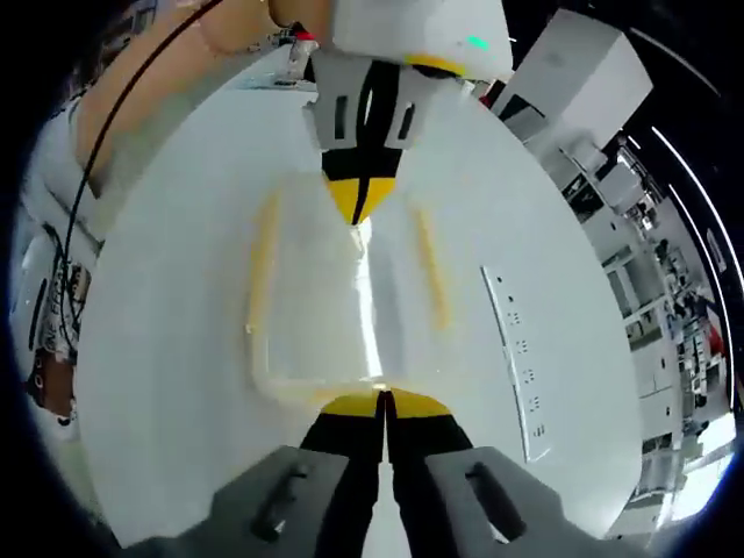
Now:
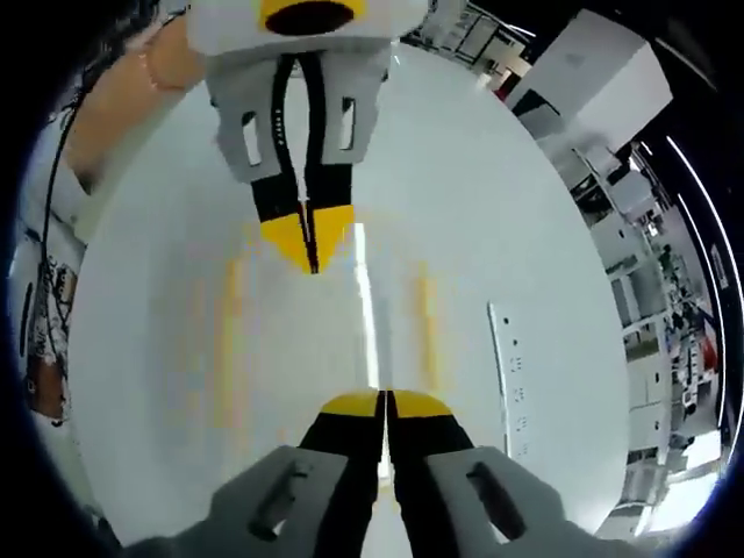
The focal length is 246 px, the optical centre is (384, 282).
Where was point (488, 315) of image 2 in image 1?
[489, 298]
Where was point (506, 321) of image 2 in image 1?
[510, 299]
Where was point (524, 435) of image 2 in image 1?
[539, 416]
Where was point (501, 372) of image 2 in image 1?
[508, 351]
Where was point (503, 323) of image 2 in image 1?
[508, 301]
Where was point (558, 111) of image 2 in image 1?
[543, 113]
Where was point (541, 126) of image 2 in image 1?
[526, 128]
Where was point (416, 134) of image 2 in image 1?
hidden
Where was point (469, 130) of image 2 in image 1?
[457, 139]
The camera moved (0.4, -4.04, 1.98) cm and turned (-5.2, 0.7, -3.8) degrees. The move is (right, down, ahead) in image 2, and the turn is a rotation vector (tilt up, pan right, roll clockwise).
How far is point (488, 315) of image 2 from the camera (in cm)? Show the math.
In image 1: (489, 298)
Lens distortion: too large to triangulate
Depth by eye ≈ 29.5 cm
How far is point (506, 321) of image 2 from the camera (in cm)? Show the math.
In image 1: (510, 299)
Lens distortion: too large to triangulate
Depth by eye ≈ 30.1 cm
